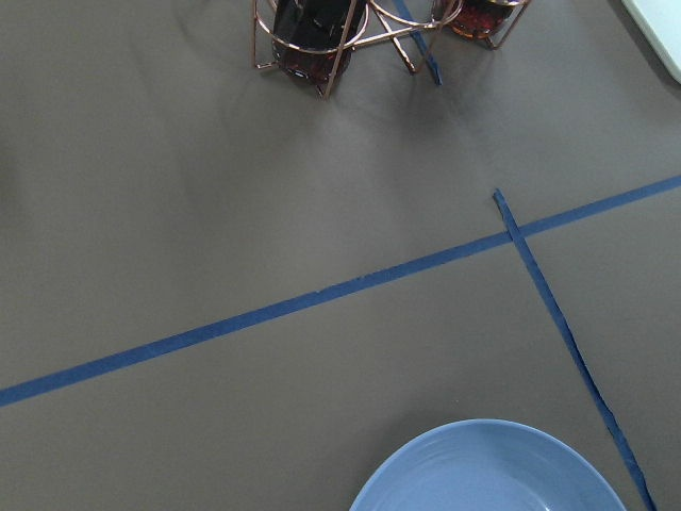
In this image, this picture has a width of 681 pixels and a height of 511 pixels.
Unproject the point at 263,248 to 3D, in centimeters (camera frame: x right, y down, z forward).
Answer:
(-5.8, -0.7, 36.8)

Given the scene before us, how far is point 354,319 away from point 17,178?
264 mm

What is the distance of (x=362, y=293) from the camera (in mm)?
368

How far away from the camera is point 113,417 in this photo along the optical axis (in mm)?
314

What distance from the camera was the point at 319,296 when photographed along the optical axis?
1.188 ft

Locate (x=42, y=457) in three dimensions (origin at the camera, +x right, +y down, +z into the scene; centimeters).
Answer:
(-18.2, 12.1, 30.0)

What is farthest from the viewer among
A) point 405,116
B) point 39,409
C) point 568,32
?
point 568,32

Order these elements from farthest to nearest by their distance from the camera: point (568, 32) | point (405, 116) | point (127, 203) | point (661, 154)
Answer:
1. point (568, 32)
2. point (661, 154)
3. point (405, 116)
4. point (127, 203)

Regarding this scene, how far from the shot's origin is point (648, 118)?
471 millimetres

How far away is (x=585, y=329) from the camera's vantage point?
38.7 cm

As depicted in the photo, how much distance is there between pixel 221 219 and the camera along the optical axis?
14.56 inches

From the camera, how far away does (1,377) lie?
1.022 ft

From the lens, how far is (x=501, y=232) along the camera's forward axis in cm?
40.4

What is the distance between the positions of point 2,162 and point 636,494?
20.29 inches

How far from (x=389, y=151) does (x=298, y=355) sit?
0.606 ft

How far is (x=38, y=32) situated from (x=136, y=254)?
21.3 centimetres

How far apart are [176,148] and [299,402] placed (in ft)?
0.702

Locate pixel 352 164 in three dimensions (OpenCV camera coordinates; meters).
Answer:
(0.010, -0.077, 0.404)

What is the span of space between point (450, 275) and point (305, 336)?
4.83 inches

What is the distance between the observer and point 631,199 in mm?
435

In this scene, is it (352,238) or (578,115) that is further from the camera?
(578,115)

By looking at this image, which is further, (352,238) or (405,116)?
(405,116)

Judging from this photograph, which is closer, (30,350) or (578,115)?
(30,350)
